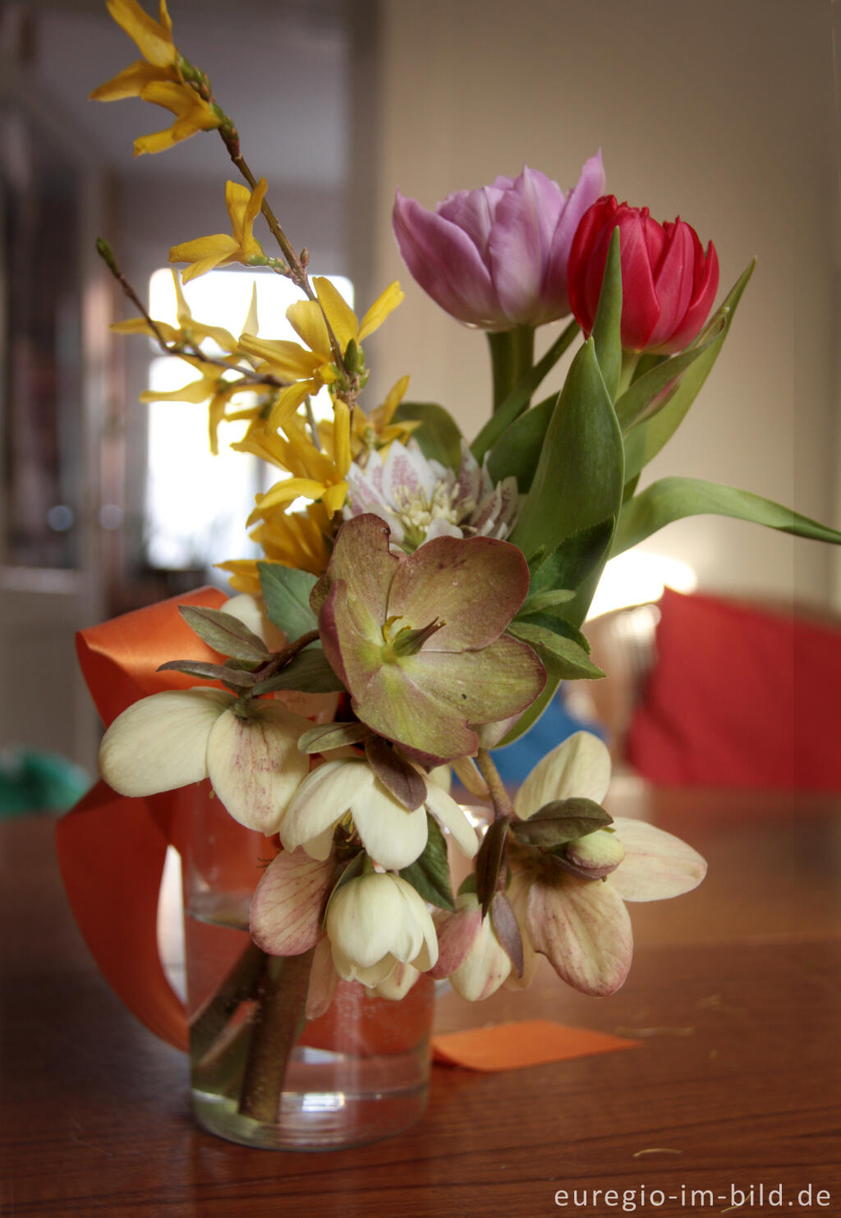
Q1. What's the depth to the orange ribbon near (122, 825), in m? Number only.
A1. 0.591

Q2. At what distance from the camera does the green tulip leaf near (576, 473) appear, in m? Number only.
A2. 0.477

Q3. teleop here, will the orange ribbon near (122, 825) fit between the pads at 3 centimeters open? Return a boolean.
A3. false

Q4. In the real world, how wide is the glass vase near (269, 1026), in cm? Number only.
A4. 8.3

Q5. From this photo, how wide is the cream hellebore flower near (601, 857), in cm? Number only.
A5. 7.7

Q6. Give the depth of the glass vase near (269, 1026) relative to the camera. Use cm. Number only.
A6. 52.3

